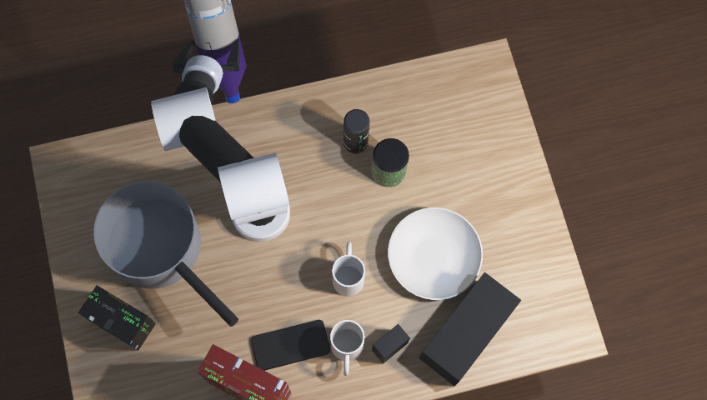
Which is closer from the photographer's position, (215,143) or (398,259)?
(215,143)

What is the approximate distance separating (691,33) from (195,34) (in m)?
1.609

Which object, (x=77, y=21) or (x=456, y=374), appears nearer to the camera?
(x=456, y=374)

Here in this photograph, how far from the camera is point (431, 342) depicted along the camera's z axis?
6.575 feet

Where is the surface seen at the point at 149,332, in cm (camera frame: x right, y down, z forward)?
(-41.4, 27.0, 209.0)

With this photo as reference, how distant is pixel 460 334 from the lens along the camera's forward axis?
2.009m

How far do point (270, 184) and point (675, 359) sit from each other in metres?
1.463

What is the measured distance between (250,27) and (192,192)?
35.91 inches

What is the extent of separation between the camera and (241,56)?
2068mm

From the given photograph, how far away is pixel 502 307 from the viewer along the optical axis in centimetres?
202.5

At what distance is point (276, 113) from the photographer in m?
2.233

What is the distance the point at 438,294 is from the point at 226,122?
589 millimetres

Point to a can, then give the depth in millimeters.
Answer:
[389, 162], 2089 millimeters

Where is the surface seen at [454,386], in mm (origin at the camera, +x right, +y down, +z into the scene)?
(203, 374, 2066)

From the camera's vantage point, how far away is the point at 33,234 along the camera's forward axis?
2.775m

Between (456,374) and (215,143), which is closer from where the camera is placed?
(215,143)

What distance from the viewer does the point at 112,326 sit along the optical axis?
2008 millimetres

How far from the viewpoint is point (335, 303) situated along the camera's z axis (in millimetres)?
2117
